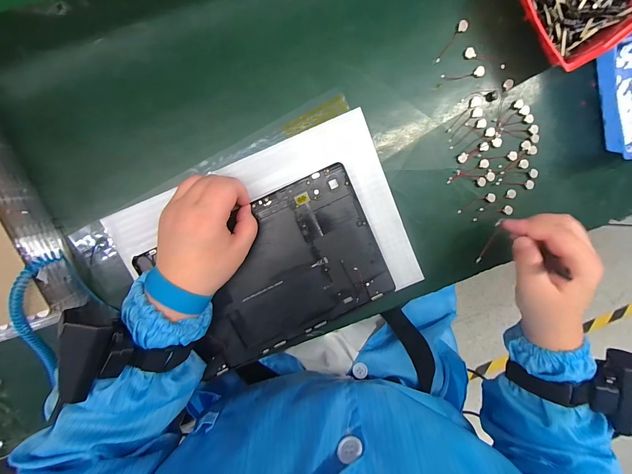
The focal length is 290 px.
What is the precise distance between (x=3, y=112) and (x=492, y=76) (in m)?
0.466

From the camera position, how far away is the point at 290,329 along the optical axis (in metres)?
0.327

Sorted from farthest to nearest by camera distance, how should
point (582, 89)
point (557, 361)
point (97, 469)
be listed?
point (582, 89) → point (557, 361) → point (97, 469)

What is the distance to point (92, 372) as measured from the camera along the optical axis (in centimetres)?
22.1

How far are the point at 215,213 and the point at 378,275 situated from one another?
0.186m

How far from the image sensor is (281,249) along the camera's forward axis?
314 millimetres

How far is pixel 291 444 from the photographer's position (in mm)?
234

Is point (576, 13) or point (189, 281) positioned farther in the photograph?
point (576, 13)

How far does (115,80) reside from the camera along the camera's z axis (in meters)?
0.273

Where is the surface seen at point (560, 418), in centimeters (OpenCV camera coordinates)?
(22.6, 16.8, 27.0)

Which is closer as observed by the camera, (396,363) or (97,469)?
(97,469)

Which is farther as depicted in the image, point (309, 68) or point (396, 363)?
point (396, 363)

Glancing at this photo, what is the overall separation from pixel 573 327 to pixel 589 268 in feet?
0.194

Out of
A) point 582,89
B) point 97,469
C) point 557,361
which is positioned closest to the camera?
point 97,469

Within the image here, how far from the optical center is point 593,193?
0.340 metres

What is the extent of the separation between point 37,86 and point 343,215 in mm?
304

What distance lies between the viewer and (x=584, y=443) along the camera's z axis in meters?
0.264

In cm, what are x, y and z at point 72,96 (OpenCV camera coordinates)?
(-22.3, -12.9, 26.8)

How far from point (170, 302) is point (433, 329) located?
385 mm

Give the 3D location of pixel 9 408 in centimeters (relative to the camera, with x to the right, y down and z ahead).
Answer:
(-32.1, 18.0, 30.5)

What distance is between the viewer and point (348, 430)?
0.791ft

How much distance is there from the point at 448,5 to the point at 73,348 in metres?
0.446

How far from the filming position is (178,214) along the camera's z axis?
0.782 feet
